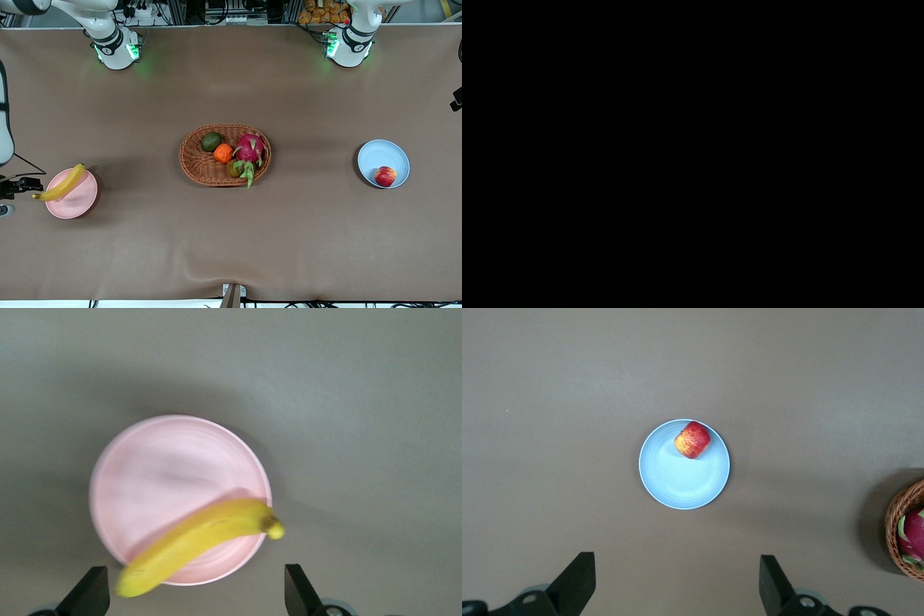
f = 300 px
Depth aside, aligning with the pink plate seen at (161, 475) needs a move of 5cm to the left and 2cm up.
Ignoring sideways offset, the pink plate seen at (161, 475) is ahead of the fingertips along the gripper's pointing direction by 17cm.
